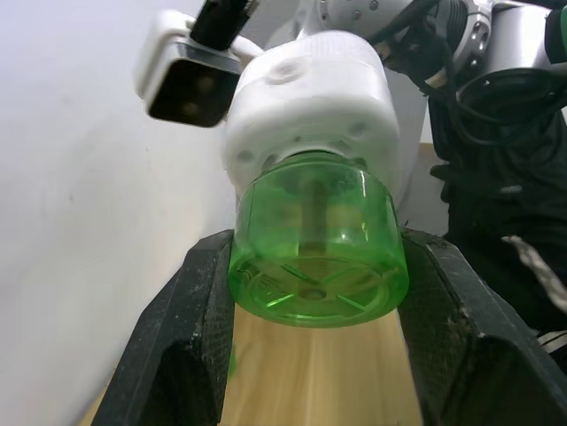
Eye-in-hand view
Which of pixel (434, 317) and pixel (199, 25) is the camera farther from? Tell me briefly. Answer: Pixel (199, 25), it's more distant.
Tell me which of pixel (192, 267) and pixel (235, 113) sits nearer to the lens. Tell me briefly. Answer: Pretty sure it's pixel (192, 267).
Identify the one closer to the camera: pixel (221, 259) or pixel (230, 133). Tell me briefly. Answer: Pixel (221, 259) is the nearer one.
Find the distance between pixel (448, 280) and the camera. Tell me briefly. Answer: Around 66mm.
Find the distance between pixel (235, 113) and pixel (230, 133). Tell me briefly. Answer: About 7mm apart.
